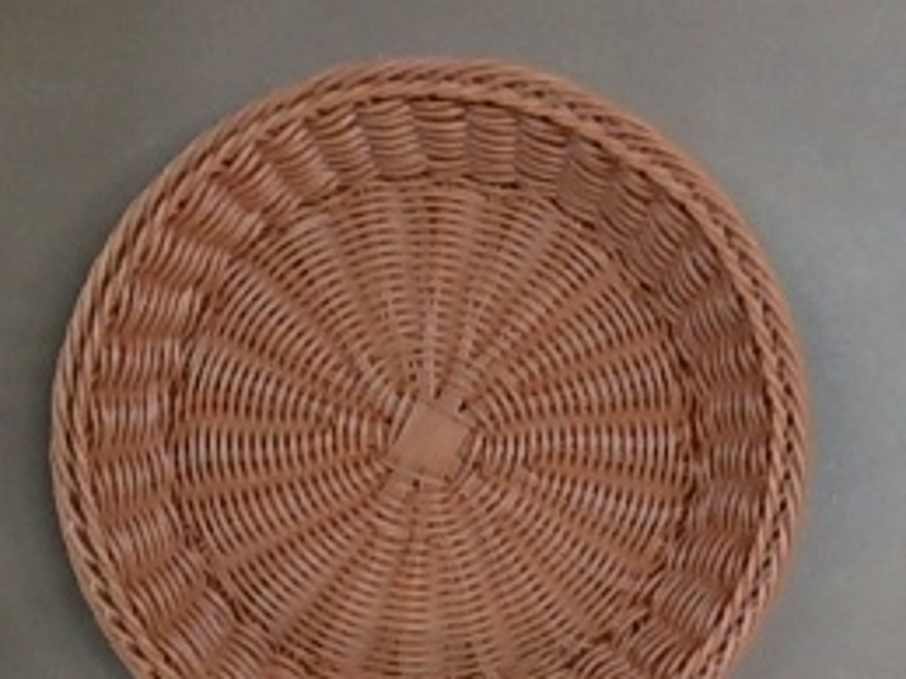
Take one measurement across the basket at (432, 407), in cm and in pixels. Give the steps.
Physical size ≈ 28.8 cm
Opposite edges: (54, 439), (806, 439)
Size in the image = 806 − 54 = 752 px
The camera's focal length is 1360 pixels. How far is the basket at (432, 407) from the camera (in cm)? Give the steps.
Depth = focal length × physical size / size in the image = 1360 × 28.8 / 752 = 52.1 cm
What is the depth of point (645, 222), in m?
0.53
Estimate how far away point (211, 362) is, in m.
0.55
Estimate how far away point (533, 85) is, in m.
0.51
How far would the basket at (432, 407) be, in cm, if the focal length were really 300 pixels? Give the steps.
Depth = focal length × physical size / size in the image = 300 × 28.8 / 752 = 11.5 cm
